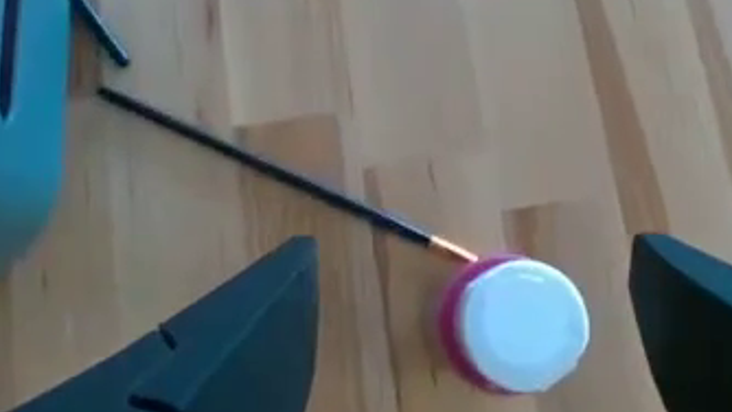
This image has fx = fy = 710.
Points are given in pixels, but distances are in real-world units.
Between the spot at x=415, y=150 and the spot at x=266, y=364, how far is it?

18.1 cm.

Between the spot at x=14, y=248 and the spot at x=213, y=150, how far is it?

6.9 cm.

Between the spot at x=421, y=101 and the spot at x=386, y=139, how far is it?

1.9 cm.

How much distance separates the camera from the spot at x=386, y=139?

25.6 cm.

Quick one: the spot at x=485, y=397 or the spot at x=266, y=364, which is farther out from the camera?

The spot at x=485, y=397.

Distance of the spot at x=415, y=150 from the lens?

25.5 cm.

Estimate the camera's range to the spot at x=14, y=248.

23.4 cm.

